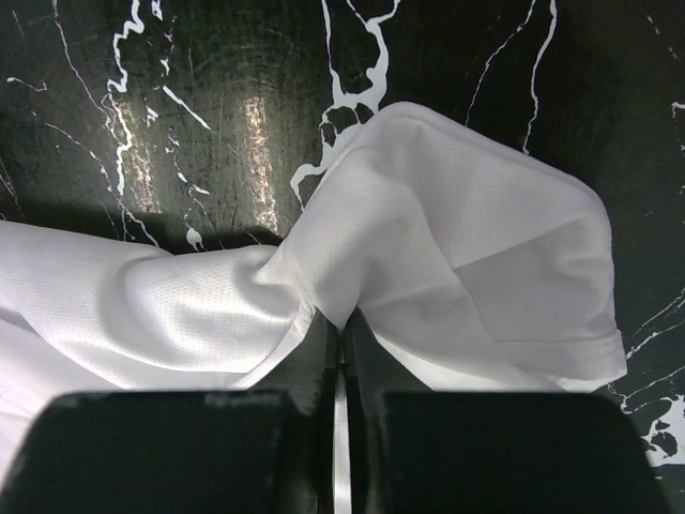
sideways alignment to the white cloth @ (469,251) (millimeters; count right as positive)	+37
